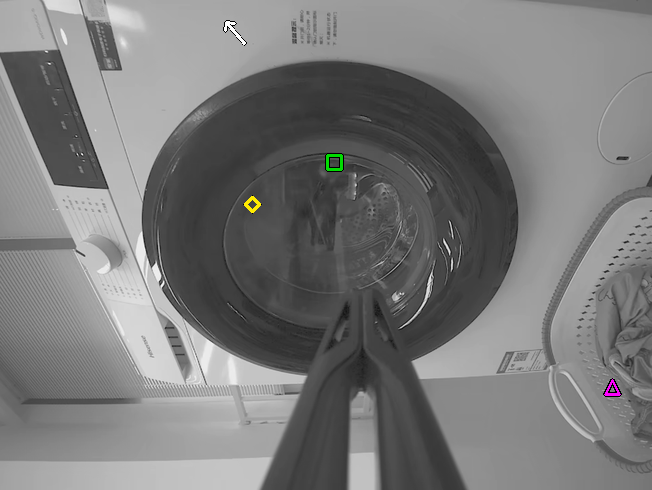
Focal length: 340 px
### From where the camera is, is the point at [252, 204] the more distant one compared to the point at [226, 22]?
yes

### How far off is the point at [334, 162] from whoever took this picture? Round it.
Around 40 cm.

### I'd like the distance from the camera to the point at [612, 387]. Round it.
The depth is 38 cm.

